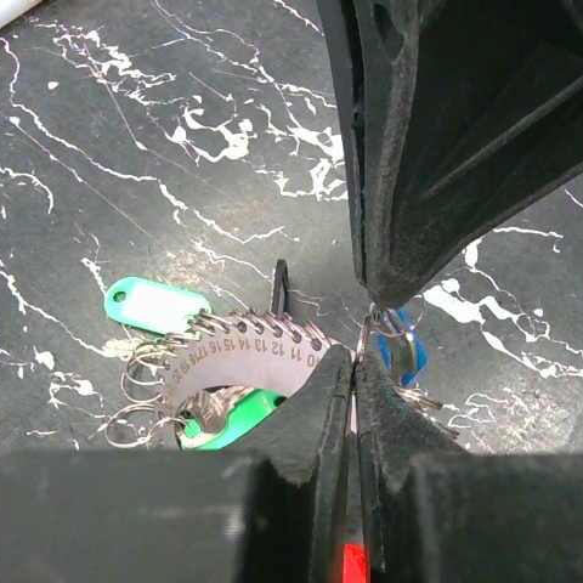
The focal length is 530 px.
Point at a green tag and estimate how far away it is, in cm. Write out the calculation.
Position in the image: (153, 306)
Edges: (150, 331), (163, 284)
Span in pixels = sqrt((163 - 150)^2 + (331 - 284)^2) = 49 px
True span: about 2.2 cm
Depth = focal length * true span / span in pixels = 530 * 2.2 / 49 = 23.8 cm
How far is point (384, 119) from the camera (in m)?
0.102
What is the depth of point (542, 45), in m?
0.108
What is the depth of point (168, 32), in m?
0.287
